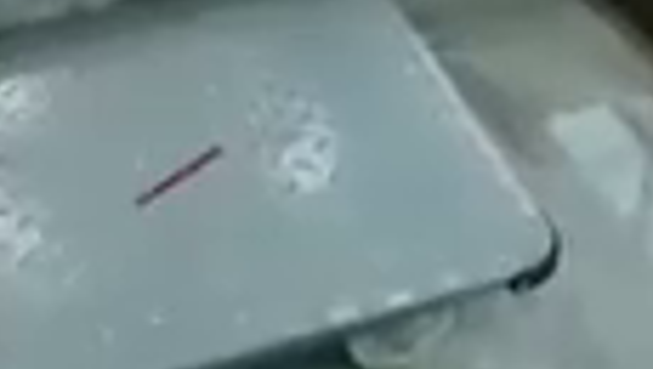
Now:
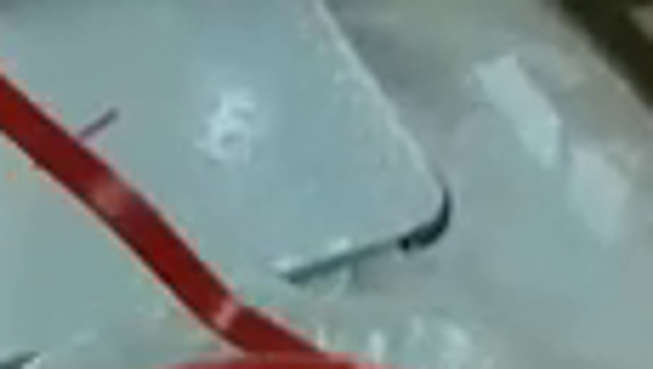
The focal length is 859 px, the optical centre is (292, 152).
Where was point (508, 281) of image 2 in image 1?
[608, 325]
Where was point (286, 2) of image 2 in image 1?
[389, 46]
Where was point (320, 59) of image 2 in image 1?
[424, 102]
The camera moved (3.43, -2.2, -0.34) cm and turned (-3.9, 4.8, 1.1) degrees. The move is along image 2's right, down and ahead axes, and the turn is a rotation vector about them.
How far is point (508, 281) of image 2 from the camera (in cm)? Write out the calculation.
Match in image 1: (608, 325)
Lens distortion: too large to triangulate
Depth by eye: about 103.7 cm
